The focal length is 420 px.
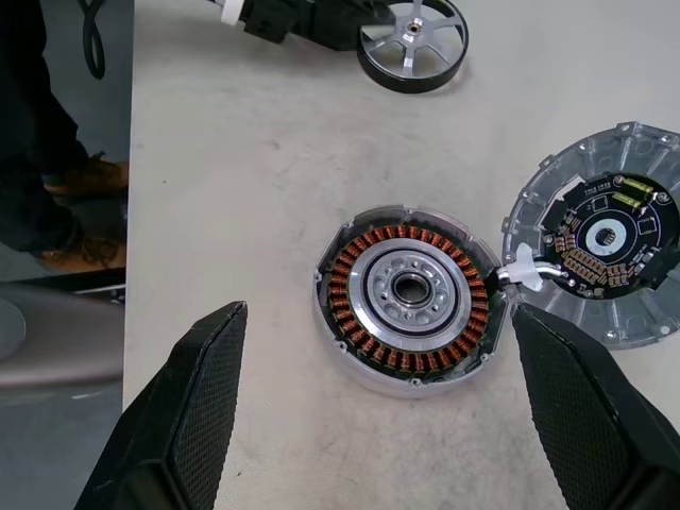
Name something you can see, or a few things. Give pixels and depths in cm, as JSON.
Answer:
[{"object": "lid", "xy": [604, 236], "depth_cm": 16.5}, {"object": "motor housing", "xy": [412, 298], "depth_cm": 19.5}]

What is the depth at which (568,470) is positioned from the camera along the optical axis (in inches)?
3.11

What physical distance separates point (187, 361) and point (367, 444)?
128mm

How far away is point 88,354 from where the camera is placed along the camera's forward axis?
0.345 meters

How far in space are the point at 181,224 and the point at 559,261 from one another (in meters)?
0.186

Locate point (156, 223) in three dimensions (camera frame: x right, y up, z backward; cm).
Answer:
(-9.5, 1.8, -22.4)

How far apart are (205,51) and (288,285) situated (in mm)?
186

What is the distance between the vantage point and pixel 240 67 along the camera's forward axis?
0.287 m

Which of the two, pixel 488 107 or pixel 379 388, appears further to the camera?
pixel 488 107

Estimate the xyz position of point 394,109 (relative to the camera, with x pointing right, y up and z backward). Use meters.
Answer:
(0.042, 0.101, -0.288)

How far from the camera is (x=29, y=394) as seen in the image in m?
0.318

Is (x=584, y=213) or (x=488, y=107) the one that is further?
(x=488, y=107)

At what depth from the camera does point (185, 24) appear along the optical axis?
0.961 feet

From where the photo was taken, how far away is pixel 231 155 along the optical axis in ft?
0.825

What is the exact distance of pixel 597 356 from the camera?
79 millimetres

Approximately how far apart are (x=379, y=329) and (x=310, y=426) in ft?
0.171

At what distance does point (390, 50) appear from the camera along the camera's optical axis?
0.297m
